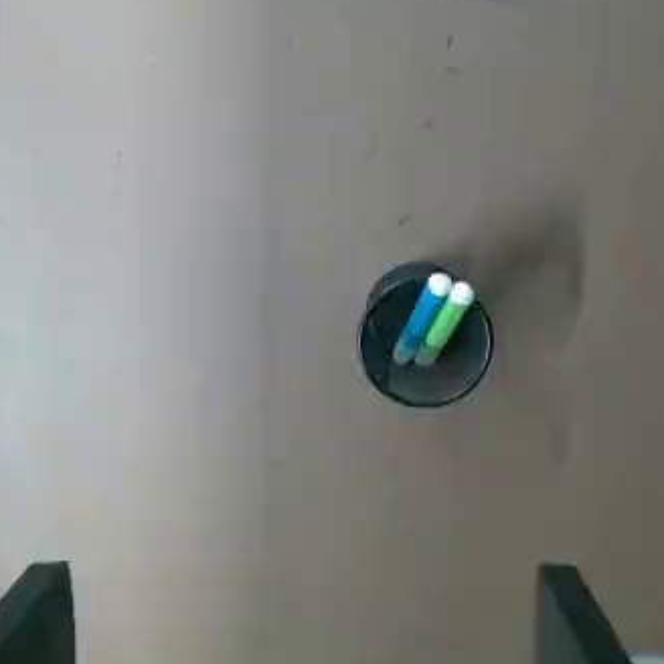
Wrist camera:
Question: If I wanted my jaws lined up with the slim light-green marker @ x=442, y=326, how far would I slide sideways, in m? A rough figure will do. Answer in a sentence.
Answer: I need to move sideways to line up with the slim light-green marker @ x=442, y=326, and the move is 0.07 meters to the right.

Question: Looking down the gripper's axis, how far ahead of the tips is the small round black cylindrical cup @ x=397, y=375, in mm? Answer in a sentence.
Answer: For the fingertips to be even with the small round black cylindrical cup @ x=397, y=375, the arm must advance 416 millimeters.

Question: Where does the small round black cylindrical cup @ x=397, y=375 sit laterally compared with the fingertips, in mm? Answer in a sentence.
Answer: Lining my fingers up with the small round black cylindrical cup @ x=397, y=375 takes a sideways move of 40 millimeters to the right.

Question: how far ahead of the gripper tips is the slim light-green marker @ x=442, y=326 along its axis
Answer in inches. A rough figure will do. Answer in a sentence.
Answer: The gripper's remaining advance to be level with the slim light-green marker @ x=442, y=326 is 15 inches.

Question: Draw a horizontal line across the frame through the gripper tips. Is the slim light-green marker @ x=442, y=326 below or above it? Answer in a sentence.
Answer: The slim light-green marker @ x=442, y=326 appears above the gripper tips in the frame.

